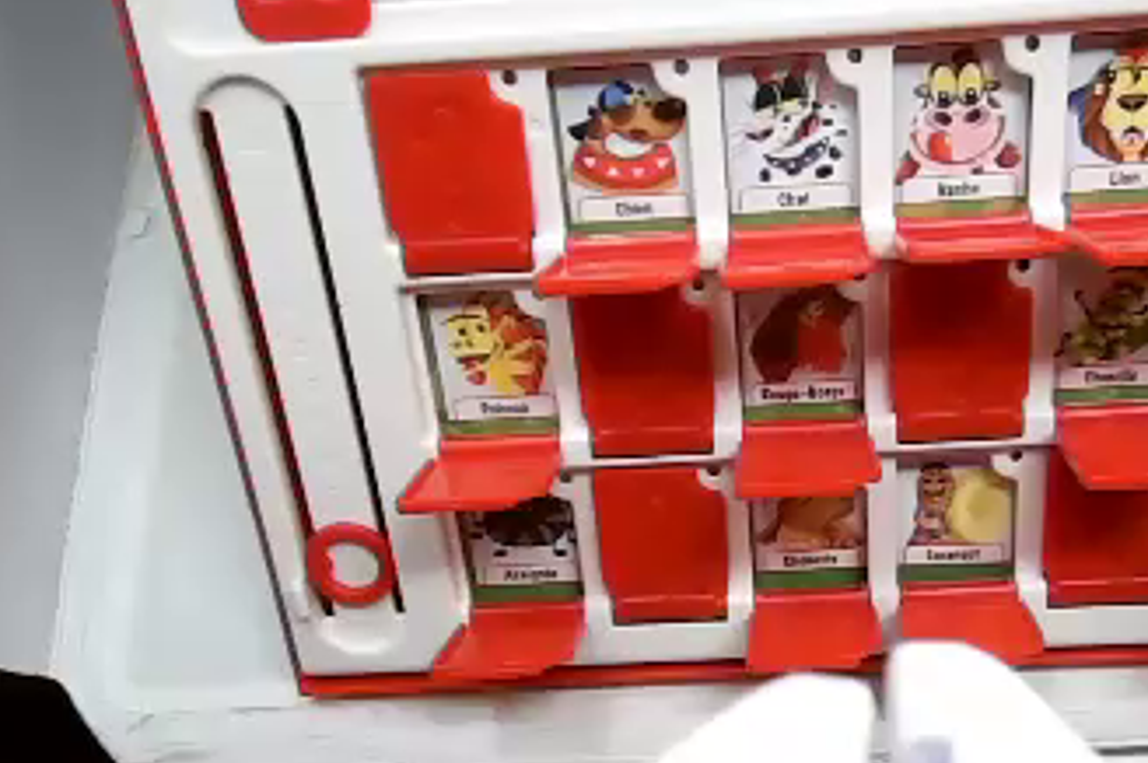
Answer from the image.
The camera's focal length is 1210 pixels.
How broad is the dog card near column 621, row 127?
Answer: 2.4 cm
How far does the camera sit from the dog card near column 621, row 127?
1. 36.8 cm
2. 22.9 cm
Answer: 2
